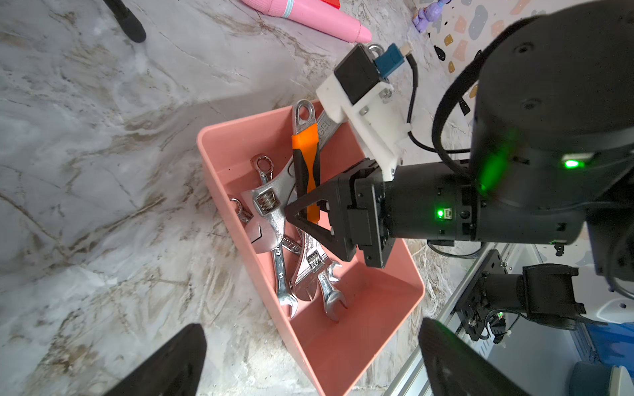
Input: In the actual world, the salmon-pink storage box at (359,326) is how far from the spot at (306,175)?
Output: 6.5 in.
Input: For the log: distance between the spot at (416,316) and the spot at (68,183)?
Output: 17.5 in.
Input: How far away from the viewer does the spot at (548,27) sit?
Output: 3.5 in.
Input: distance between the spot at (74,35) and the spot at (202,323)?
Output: 10.9 in.
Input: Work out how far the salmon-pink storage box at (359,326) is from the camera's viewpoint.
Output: 9.7 in.
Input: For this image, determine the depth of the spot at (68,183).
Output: 7.2 in.
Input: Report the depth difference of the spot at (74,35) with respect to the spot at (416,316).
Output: -5.8 in.
